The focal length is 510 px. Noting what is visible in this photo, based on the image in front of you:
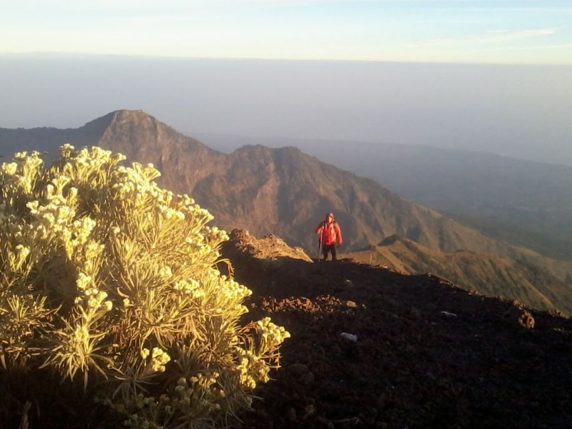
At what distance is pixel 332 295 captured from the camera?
7080 millimetres

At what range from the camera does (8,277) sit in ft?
9.50

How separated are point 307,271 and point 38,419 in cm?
696

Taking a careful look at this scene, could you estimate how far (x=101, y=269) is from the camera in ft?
10.1

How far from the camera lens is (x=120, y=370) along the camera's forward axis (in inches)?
116

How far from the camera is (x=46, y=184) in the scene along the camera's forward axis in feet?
13.1

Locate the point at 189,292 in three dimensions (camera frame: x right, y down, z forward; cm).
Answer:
(-57, 47, 303)

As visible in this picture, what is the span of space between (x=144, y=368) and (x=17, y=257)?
0.97m

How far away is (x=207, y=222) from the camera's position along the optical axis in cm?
368

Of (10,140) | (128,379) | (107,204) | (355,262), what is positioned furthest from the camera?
(10,140)

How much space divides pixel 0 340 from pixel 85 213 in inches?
47.5

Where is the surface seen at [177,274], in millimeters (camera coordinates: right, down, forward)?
(-690, 383, 3237)

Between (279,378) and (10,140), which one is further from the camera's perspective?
(10,140)

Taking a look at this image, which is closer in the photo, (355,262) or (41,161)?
(41,161)

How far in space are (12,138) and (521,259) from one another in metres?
78.6

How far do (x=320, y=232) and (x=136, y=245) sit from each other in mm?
10212

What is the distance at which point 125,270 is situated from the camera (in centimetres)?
304

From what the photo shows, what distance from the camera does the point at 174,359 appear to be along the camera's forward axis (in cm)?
326

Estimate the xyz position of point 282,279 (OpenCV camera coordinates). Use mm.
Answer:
(-51, 1053, 8245)

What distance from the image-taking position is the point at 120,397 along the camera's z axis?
117 inches

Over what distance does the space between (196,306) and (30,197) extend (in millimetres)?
1597

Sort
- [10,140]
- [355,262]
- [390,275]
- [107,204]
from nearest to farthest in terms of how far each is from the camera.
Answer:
1. [107,204]
2. [390,275]
3. [355,262]
4. [10,140]

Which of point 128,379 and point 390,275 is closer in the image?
point 128,379
